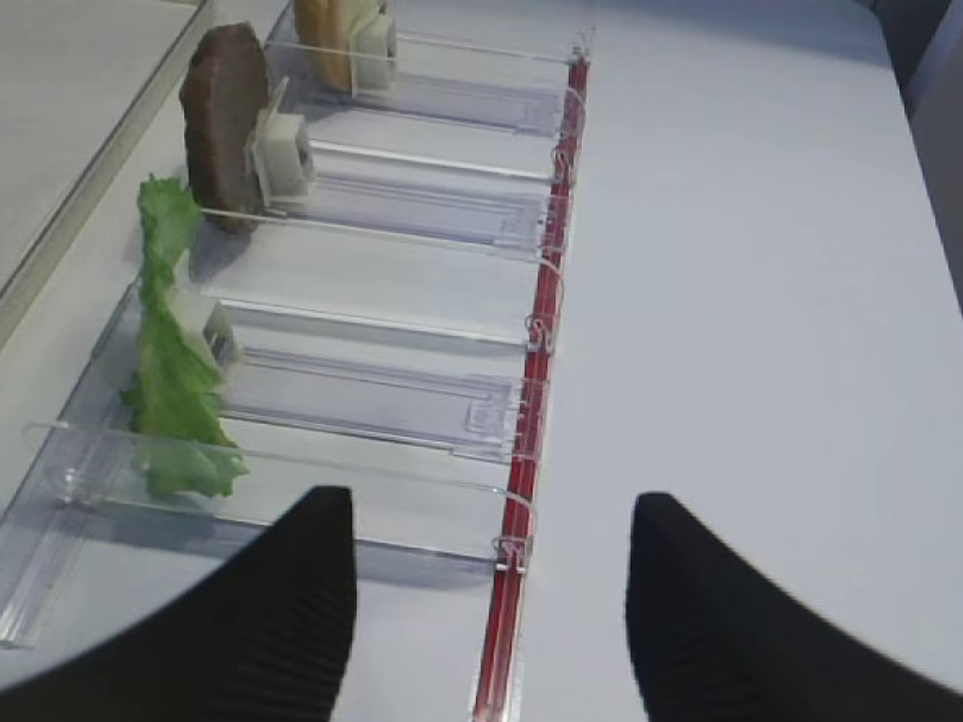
- From the wrist camera, does the red strip @ (527, 486) show up left or right of the gripper? Tell me briefly.
- Confirmed: right.
- With 14 centimetres more along my pointing direction, would I still be short of the red strip @ (527, 486)? Reply YES or NO.
- YES
